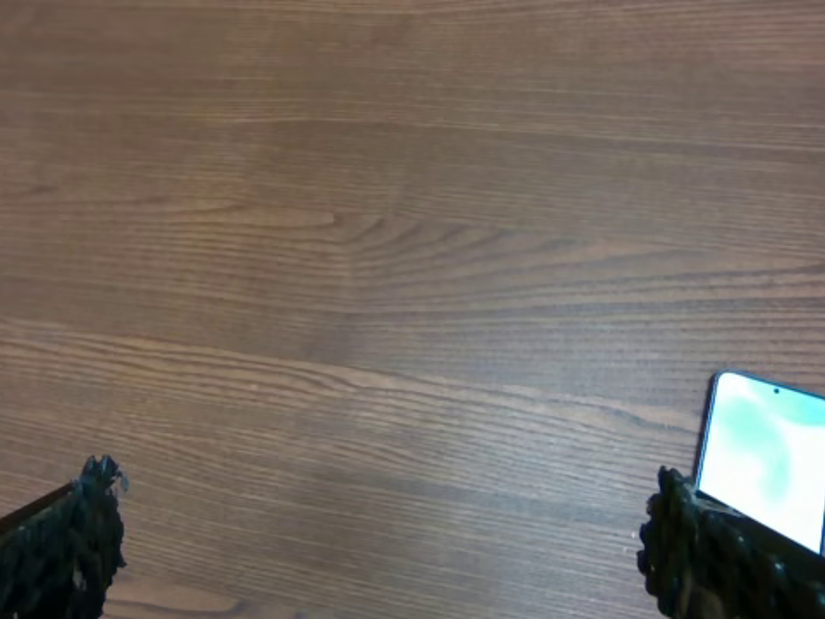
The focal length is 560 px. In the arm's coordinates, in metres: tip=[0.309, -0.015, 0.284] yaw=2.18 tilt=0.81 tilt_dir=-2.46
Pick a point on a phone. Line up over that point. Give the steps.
Phone: pixel (772, 422)
Spot straight below the gripper: (419, 513)
Offset right in the image ≈ 0.230 m
Offset up in the image ≈ 0.058 m
Image right, in the arm's axes = (cos(yaw), sin(yaw)) = (cos(2.18), sin(2.18)) = (-0.572, 0.820)
Image up, in the arm's axes = (-sin(yaw), cos(yaw)) = (-0.820, -0.572)
Move = offset right × image right + offset up × image up = 0.230 × (-0.572, 0.820) + 0.058 × (-0.820, -0.572) = (-0.179, 0.155) m
Goal = tip + move = (0.309, -0.015) + (-0.179, 0.155) = (0.130, 0.140) m
Distance to move = √((-0.179)² + 0.155²) = 0.237 m
Lined up before the move (within 0.02 m)? 0.237 ≥ 0.02, so no
